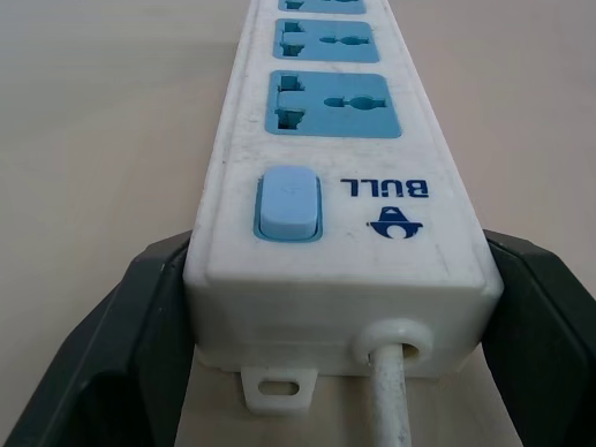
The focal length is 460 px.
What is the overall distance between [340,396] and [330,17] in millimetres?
123

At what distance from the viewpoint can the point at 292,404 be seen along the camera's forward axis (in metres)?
0.092

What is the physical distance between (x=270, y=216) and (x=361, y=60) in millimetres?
75

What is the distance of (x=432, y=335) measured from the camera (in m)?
0.084

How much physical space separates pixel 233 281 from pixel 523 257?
0.158 feet

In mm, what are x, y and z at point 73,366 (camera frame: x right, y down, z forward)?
(-30, 19, 60)

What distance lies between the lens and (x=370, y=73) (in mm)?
129

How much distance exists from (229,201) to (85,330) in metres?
0.034

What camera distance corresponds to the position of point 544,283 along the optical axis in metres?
0.071

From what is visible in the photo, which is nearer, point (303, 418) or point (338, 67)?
point (303, 418)

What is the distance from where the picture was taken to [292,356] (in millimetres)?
89

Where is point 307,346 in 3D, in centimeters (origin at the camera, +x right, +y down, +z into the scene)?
(0.2, 2.3, 8.6)

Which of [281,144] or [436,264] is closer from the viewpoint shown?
[436,264]

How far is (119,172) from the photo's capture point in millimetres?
139

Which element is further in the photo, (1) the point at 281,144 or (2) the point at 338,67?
(2) the point at 338,67

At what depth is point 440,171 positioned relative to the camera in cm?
9.5

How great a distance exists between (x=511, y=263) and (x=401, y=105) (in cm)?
5.4

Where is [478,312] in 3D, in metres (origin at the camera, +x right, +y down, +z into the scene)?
(0.031, 0.015, 0.078)

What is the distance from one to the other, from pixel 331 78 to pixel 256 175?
4.8 cm

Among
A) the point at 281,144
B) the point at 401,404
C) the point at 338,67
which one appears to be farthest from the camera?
the point at 338,67

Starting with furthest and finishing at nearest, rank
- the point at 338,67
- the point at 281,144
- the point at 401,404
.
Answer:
the point at 338,67 → the point at 281,144 → the point at 401,404

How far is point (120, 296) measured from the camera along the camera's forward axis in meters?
0.068

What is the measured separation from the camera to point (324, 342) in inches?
3.37
